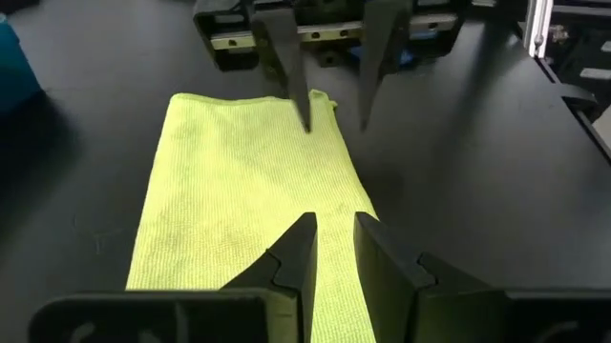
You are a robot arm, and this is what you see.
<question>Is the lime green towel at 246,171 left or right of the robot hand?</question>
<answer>left</answer>
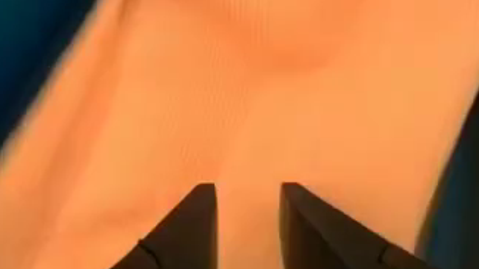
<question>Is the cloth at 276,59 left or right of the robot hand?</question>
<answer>right</answer>
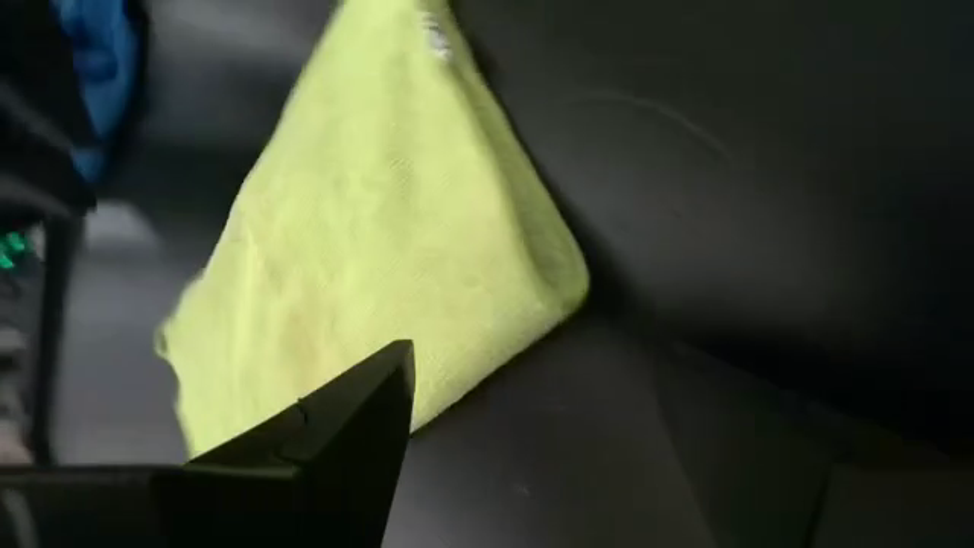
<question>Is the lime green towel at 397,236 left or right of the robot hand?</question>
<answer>left</answer>
